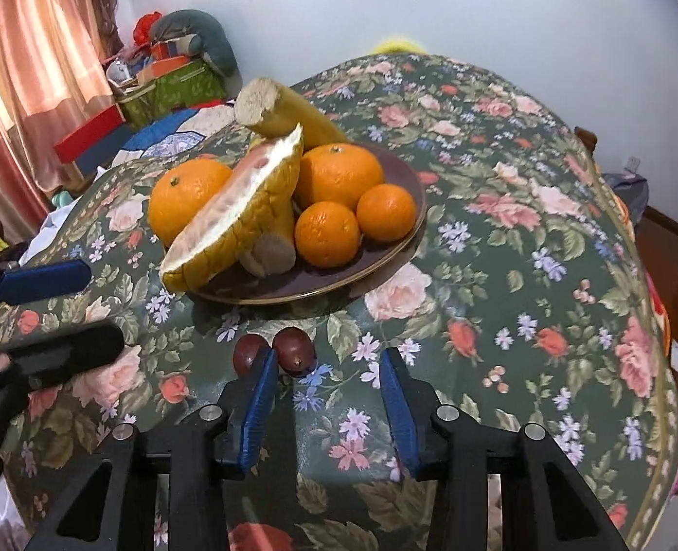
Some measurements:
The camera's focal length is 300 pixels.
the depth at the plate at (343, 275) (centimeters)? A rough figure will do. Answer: The plate at (343, 275) has a depth from the camera of 16 cm.
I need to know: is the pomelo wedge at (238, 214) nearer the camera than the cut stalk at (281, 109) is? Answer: Yes
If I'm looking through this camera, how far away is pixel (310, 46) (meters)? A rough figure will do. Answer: From the lens, pixel (310, 46) is about 1.15 m away.
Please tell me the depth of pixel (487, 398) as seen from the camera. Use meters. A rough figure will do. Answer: Looking through the camera, pixel (487, 398) is about 0.12 m away.
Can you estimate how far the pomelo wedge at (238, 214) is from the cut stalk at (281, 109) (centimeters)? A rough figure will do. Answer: As the crow flies, the cut stalk at (281, 109) to the pomelo wedge at (238, 214) is 8 cm.
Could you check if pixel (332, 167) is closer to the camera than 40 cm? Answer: Yes
